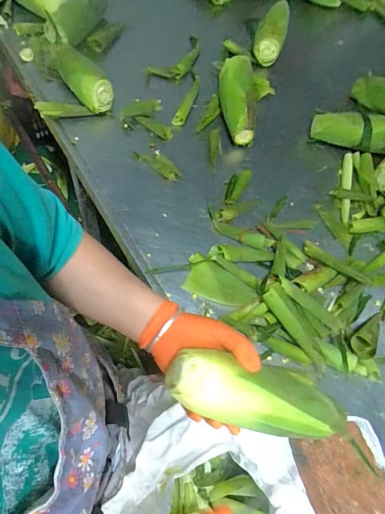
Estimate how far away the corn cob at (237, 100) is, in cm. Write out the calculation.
Endpoints: (234, 55), (243, 147)
Real size ≈ 20.6 cm
Size in pixels = √((243 - 234)² + (147 - 55)²) = 92 px
Focal length ≈ 330 px
Distance from the camera = focal length × real size / size in pixels = 330 × 20.6 / 92 = 73.9 cm
